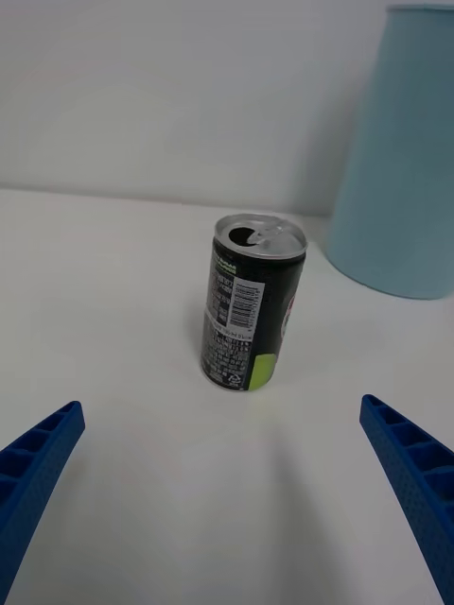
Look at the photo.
**Along the camera's viewing axis, how much farther is pixel 145,58 than pixel 375,573 (centimeters)? Leave out the unit.**
23.5

**Along the camera's viewing axis, how much farther is pixel 331,178 than pixel 283,280 (centimeters)? Leave out the unit.**
28.0

**Tell me the distance from the viewpoint to pixel 220,173. (in centimeters) Leave out the unit.**
47.1

**I'd like to know the distance between pixel 331,178 and pixel 225,503. (in centimeters) Leave out the unit.**
41.4

**camera to pixel 170,500 distance pls
(in centimeters) Leave out the unit.**
17.9

**How far back from the lens is pixel 225,503 (centimeters)? Leave out the unit.**
18.1

